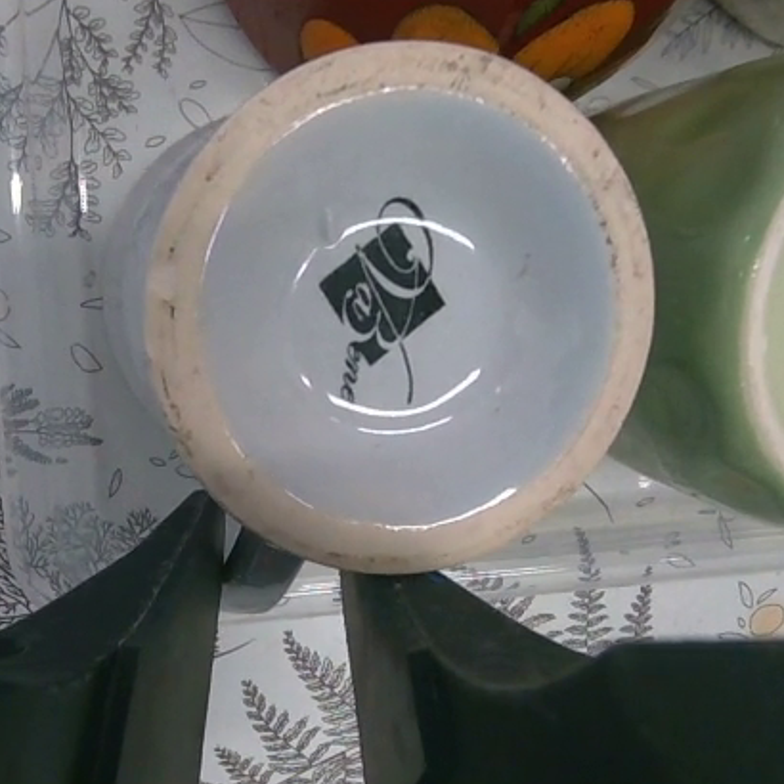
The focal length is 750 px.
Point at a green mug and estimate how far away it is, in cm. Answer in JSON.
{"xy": [771, 167], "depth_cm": 10.8}
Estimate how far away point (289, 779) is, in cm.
21.4
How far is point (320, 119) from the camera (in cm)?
8.7
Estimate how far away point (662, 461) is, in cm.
13.8
